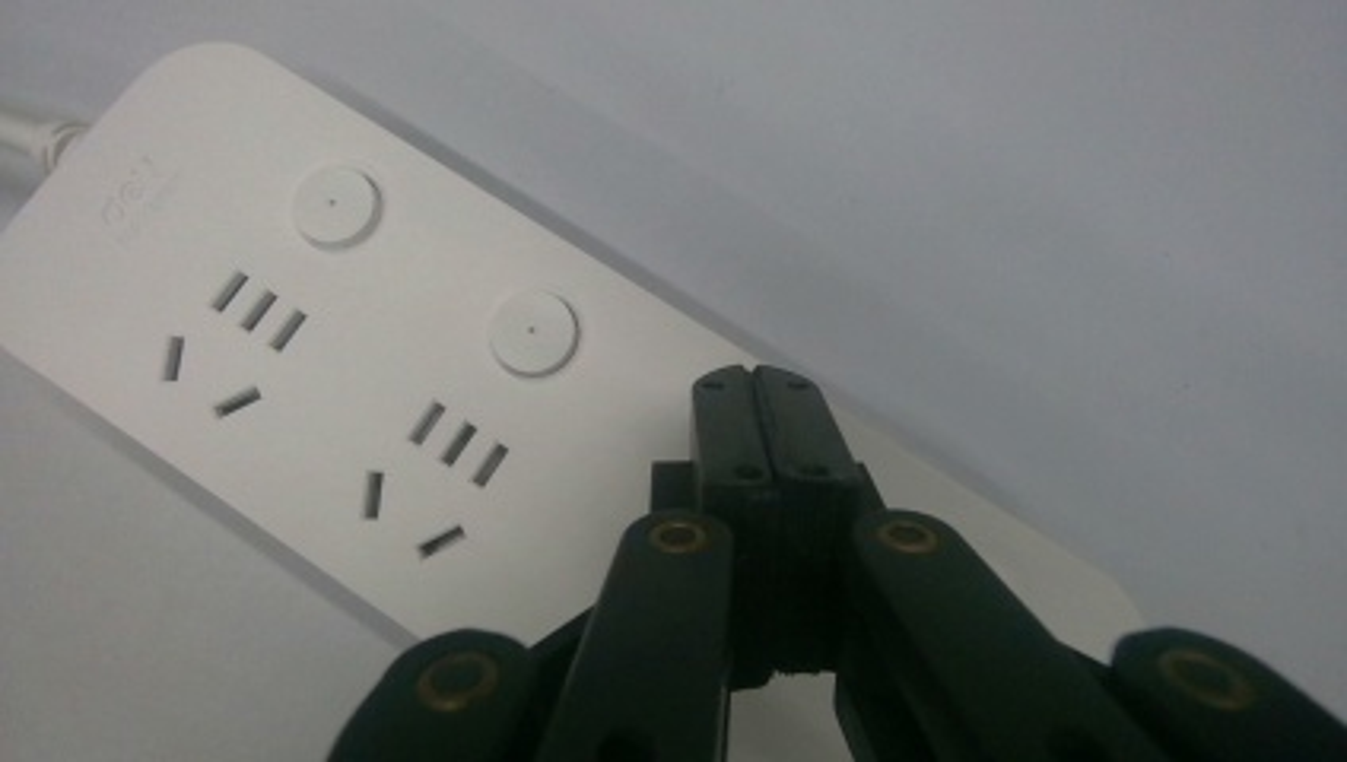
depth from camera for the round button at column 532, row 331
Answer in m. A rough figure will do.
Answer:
0.11 meters
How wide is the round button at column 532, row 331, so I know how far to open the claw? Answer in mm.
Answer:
15 millimeters
